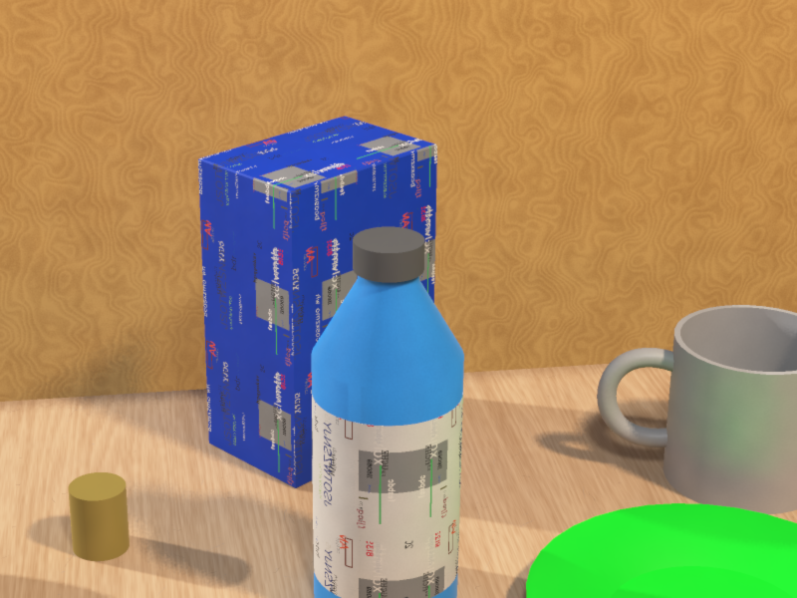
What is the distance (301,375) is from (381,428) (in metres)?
0.141

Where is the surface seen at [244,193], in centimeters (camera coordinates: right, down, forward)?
(-7.5, -5.1, 82.5)

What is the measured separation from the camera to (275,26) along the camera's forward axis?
1028mm

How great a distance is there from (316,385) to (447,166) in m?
0.386

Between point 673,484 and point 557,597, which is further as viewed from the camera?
point 673,484

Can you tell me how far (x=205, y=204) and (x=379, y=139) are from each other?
0.315 ft

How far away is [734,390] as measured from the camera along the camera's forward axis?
0.822 m

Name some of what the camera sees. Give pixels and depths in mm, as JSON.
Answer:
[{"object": "bottle", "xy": [387, 432], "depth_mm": 708}, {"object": "cylinder", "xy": [99, 516], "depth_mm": 791}]

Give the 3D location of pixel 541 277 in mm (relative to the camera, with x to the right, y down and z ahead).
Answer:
(94, -14, 1125)

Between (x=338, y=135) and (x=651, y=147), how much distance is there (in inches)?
11.61

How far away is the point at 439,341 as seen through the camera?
0.713 metres

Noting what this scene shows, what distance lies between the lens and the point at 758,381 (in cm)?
81.7

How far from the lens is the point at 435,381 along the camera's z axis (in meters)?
0.707

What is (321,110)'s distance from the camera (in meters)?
1.054

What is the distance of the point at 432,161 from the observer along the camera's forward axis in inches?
34.18

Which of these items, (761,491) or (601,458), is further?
(601,458)

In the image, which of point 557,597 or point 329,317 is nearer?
point 557,597

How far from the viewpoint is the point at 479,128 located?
1.076 meters
